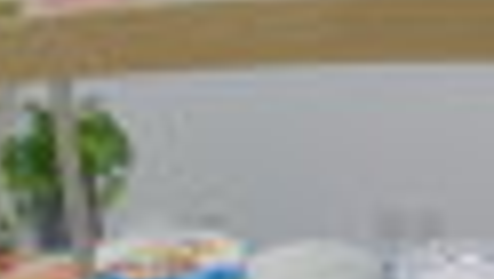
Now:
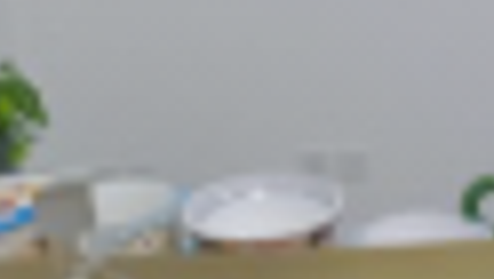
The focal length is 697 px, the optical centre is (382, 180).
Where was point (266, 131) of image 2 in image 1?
[343, 185]
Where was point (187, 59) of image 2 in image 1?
[265, 108]
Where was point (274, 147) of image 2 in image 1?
[350, 202]
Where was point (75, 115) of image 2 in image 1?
[143, 158]
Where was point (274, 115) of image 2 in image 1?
[352, 169]
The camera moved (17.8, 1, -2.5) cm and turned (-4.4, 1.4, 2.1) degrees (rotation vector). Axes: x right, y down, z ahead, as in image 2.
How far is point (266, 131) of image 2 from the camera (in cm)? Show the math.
Same point in image 1: (343, 185)
Lens distortion: small
Without the rotation = (343, 185) rotated by (4.4, -1.4, -2.1) degrees = (325, 133)
Disparity in x = 325 − 266 = 59 px
Pixels from centre = 325 − 382 = -57 px
Depth = (focal length × move right − pixels from centre × move ahead) ÷ disparity = (697 × 17.8 − (-57) × (-2.5)) ÷ 59 = (12406.6 − 142.5) ÷ 59 = 12264.1 ÷ 59 = 207.9 cm
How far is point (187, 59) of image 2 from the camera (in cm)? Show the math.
Same point in image 1: (265, 108)
Lens distortion: too large to triangulate
Depth by eye ≈ 197.6 cm
